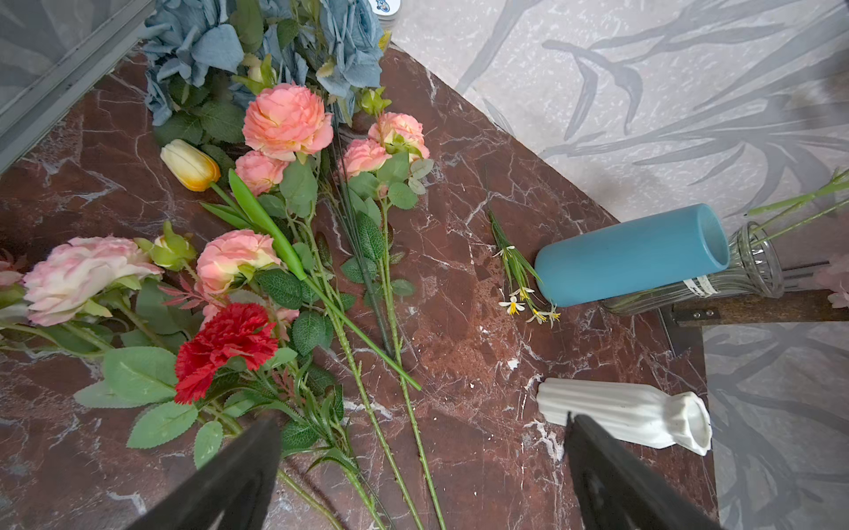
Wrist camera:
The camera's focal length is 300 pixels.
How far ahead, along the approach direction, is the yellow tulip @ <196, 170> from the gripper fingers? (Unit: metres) around 0.209m
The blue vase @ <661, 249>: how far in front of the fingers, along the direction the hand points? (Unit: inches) around 9.7in
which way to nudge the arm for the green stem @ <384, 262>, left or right left
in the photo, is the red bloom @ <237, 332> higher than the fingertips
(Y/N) Y
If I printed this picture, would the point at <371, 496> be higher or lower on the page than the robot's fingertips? lower
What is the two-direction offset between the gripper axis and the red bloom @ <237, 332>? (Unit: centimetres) left 13.3cm, down 5.0cm
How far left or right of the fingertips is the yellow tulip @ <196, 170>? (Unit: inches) left 7.9in
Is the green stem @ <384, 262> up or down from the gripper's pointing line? down
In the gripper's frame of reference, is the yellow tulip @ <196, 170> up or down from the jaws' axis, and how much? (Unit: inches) up 1.5in
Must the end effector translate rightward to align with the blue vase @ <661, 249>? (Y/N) Y
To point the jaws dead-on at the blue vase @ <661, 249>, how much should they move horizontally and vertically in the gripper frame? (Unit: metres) right 0.273m, down 0.051m
